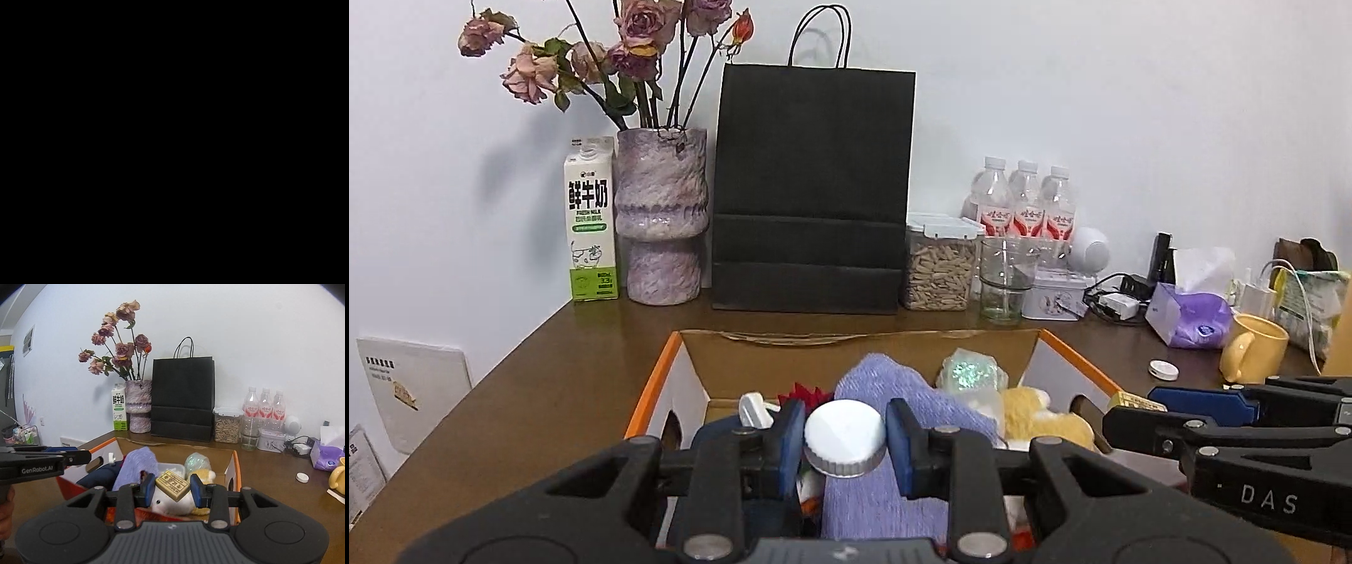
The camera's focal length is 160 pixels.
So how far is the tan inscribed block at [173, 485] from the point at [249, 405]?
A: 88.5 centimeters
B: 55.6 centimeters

B

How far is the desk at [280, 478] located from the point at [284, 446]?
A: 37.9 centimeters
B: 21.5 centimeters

B

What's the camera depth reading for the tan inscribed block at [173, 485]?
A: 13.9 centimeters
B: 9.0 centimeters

A

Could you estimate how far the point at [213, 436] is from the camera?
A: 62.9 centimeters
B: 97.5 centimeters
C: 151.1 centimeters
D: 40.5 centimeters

A

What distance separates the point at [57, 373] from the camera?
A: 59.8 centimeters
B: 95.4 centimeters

B

